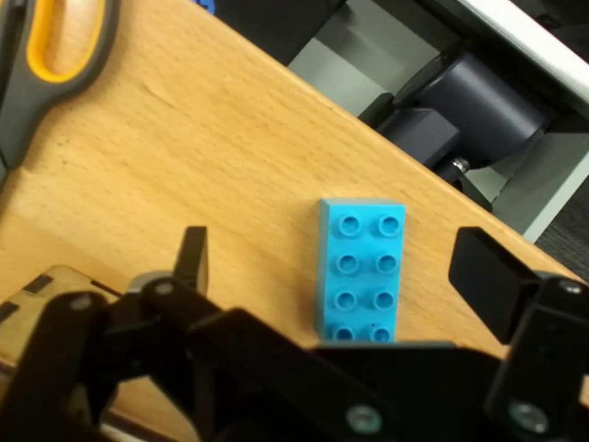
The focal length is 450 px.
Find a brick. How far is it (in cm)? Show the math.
Pixel: (364, 271)
Edge pixels: (318, 269), (400, 272)
Span in the image = √((400 - 318)² + (272 - 269)²) = 82 px
Physical span ≈ 3.7 cm
Distance from the camera = focal length · physical span / span in the image = 450 · 3.7 / 82 = 20.3 cm
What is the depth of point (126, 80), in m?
0.19
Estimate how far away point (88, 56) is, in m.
0.18
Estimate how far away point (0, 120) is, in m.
0.18
